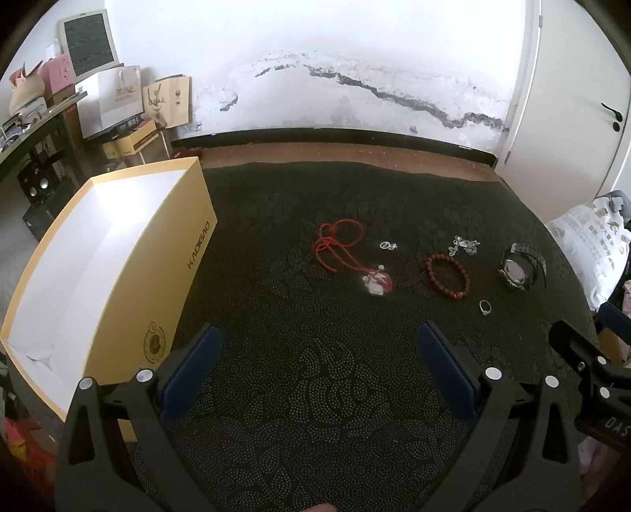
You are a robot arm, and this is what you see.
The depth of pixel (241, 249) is 299 millimeters.
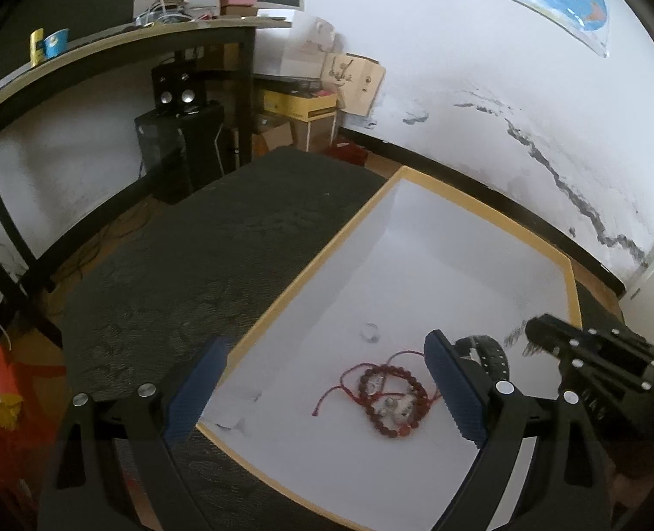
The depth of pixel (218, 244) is 309 millimeters.
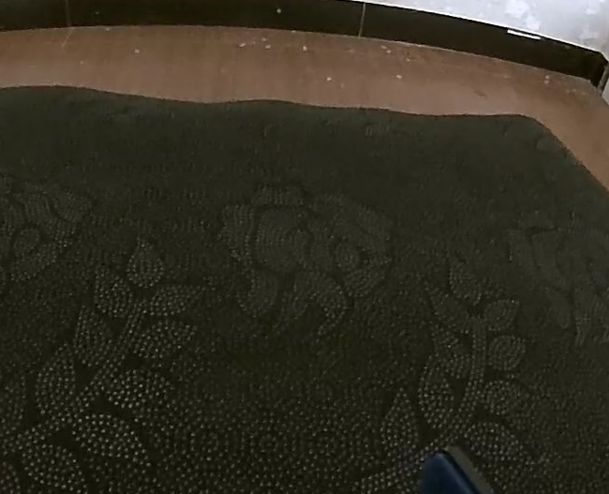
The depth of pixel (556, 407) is 251 millimeters.
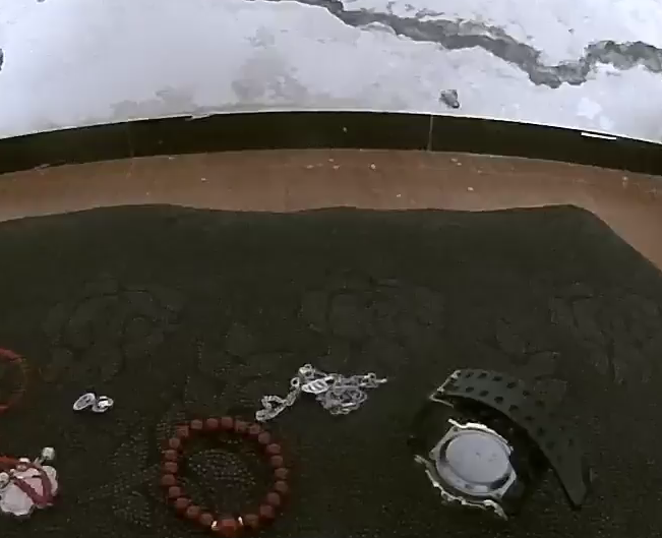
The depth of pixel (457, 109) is 1623 millimeters.
